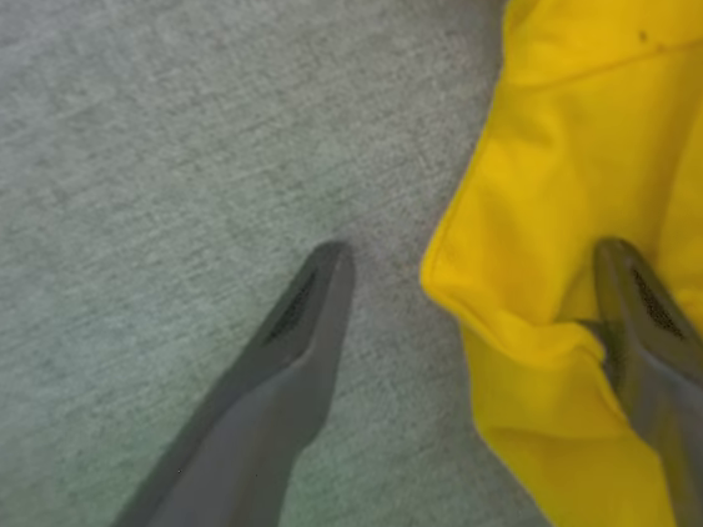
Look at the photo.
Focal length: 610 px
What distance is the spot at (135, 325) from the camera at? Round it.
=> About 12 centimeters.
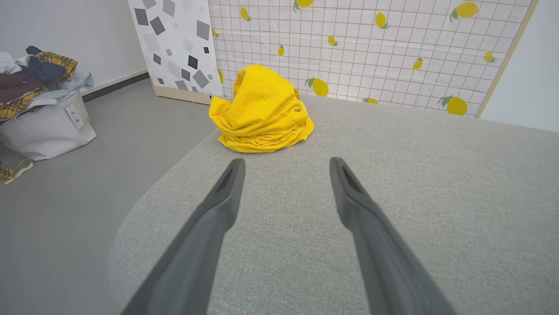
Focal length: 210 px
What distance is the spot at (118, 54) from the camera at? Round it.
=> About 144 centimeters.
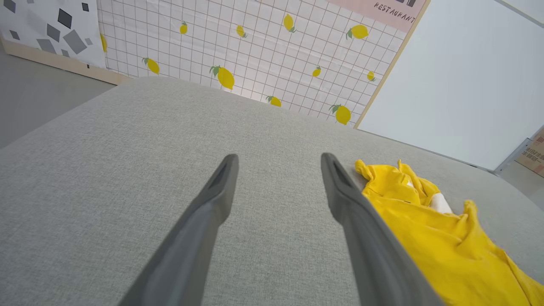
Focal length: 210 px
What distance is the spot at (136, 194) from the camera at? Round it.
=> About 21 centimeters.
